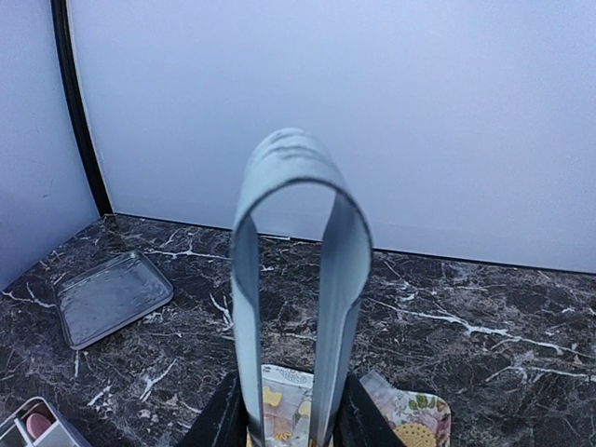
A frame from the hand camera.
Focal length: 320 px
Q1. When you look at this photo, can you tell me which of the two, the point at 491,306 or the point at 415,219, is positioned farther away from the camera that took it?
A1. point at 415,219

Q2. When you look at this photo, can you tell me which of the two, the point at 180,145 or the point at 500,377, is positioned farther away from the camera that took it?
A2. point at 180,145

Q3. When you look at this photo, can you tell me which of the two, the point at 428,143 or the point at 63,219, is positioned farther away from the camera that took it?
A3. point at 63,219

